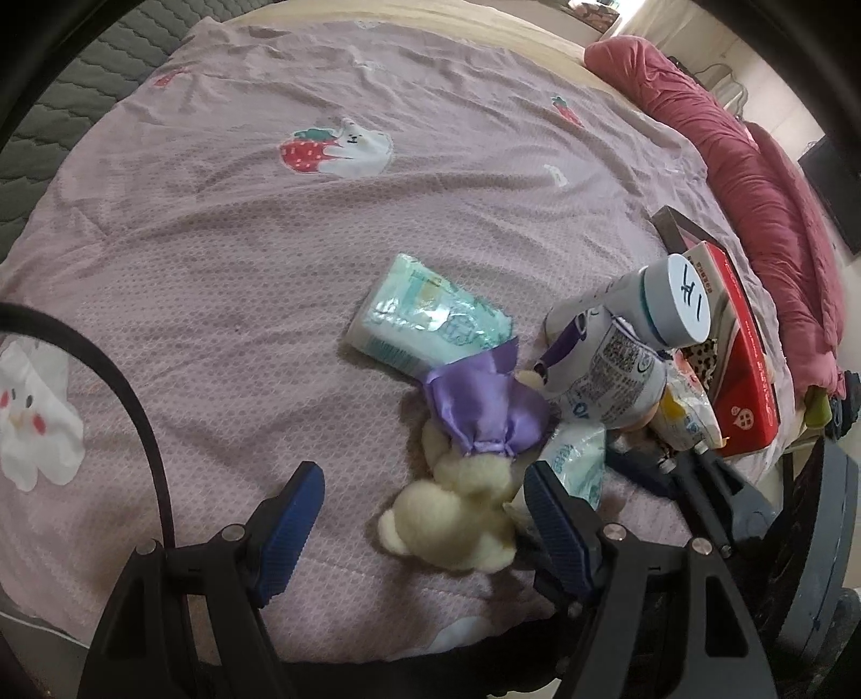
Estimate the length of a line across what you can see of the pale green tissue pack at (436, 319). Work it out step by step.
Physical size ≈ 5.2 cm
Opposite edges: (405, 373), (457, 286)
Apparent size = √((457 − 405)² + (373 − 286)²) = 101 px
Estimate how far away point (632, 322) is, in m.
0.146
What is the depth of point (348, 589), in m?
0.128
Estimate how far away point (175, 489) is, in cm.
11.7
